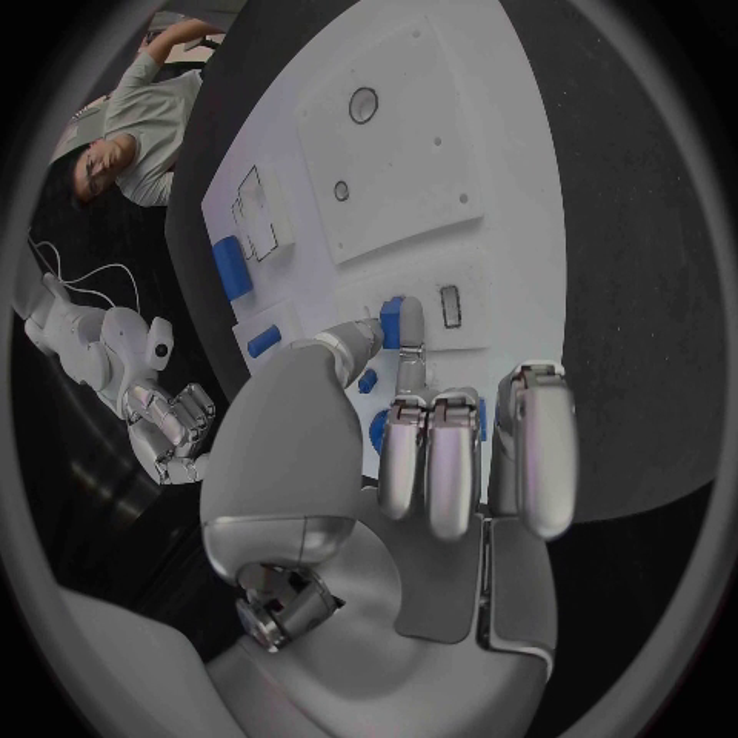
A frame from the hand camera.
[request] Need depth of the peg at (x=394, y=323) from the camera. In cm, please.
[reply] Roughly 13.6 cm from the viewpoint.
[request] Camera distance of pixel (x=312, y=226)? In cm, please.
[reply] Maybe 16.0 cm.
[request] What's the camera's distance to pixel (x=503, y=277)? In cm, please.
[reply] 11.2 cm, roughly.
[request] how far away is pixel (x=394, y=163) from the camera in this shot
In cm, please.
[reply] Close to 10.6 cm.
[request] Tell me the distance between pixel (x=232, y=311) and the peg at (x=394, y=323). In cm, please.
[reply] Looks like 28.7 cm.
